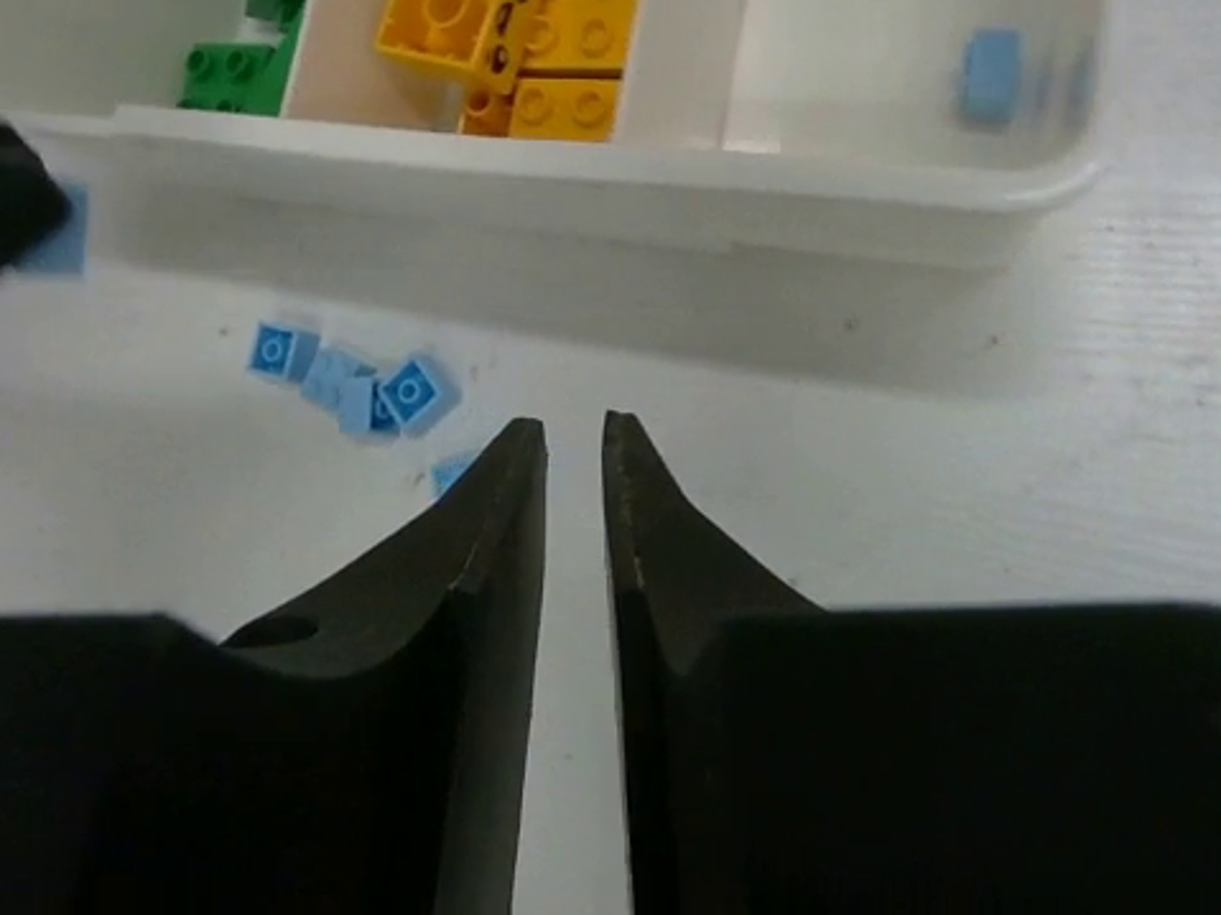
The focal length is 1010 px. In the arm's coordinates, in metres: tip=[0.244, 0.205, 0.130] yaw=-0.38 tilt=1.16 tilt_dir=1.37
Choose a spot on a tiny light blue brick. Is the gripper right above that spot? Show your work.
Tiny light blue brick: at (284, 353)
Where the gripper would land: (763, 490)
Error right in the picture ~ -0.140 m
Error up in the picture ~ 0.045 m
Picture right, in the arm's axes = (cos(yaw), sin(yaw)) = (cos(-0.38), sin(-0.38)) = (0.929, -0.371)
Picture up, in the arm's axes = (-sin(yaw), cos(yaw)) = (0.371, 0.929)
Move = error right * picture right + error up * picture up = -0.140 * (0.929, -0.371) + 0.045 * (0.371, 0.929) = (-0.113, 0.094) m
Target = tip + move = (0.244, 0.205) + (-0.113, 0.094) = (0.131, 0.299) m
Distance to move = sqrt((-0.113)**2 + 0.094**2) = 0.147 m
Lined up (within 0.02 m)? 0.147 >= 0.02, so no
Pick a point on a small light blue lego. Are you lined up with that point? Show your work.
Small light blue lego: at (419, 393)
Where the gripper would land: (763, 490)
Error right in the picture ~ -0.091 m
Error up in the picture ~ 0.029 m
Picture right, in the arm's axes = (cos(yaw), sin(yaw)) = (cos(-0.38), sin(-0.38)) = (0.929, -0.371)
Picture up, in the arm's axes = (-sin(yaw), cos(yaw)) = (0.371, 0.929)
Move = error right * picture right + error up * picture up = -0.091 * (0.929, -0.371) + 0.029 * (0.371, 0.929) = (-0.074, 0.061) m
Target = tip + move = (0.244, 0.205) + (-0.074, 0.061) = (0.170, 0.266) m
Distance to move = sqrt((-0.074)**2 + 0.061**2) = 0.096 m
Lined up (within 0.02 m)? 0.096 >= 0.02, so no
